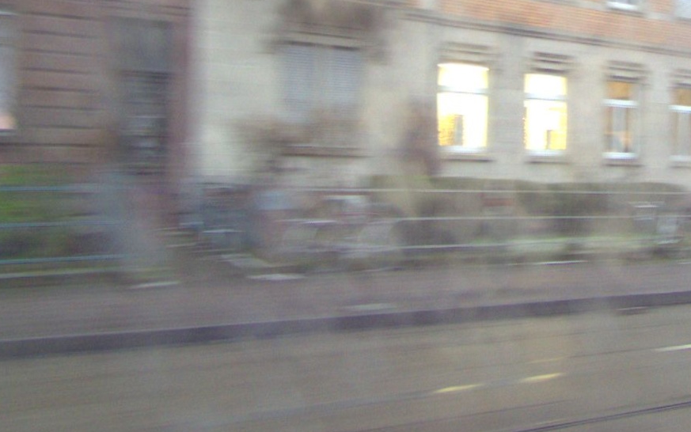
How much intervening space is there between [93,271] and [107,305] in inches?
60.1

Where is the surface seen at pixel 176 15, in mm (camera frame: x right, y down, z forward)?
(-3306, -3887, 16296)

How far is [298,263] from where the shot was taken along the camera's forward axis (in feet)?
36.4

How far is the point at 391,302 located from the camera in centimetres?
909

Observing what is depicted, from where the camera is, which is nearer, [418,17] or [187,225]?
[187,225]

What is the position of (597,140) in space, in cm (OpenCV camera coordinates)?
(677, -195, 2011)

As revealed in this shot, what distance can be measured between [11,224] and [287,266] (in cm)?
330

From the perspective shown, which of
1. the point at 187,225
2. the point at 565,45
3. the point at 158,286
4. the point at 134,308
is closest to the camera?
the point at 134,308

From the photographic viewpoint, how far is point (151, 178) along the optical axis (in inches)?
407

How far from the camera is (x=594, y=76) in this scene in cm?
1997

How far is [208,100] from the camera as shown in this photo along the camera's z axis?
1648cm

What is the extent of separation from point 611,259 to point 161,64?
36.4ft

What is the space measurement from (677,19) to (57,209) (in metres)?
17.1

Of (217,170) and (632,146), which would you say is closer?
(217,170)

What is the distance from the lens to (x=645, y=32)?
2057 cm

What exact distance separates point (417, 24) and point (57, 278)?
10616 millimetres

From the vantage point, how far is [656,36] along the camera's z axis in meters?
20.7

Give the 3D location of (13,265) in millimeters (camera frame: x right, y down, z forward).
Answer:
(-4014, 567, 10524)

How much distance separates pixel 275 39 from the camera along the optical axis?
55.4ft

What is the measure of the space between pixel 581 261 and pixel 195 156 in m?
8.15

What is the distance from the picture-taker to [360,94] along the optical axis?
58.1 ft

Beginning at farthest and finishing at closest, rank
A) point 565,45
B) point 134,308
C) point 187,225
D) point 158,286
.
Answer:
1. point 565,45
2. point 187,225
3. point 158,286
4. point 134,308

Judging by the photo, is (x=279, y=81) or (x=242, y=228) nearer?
(x=242, y=228)
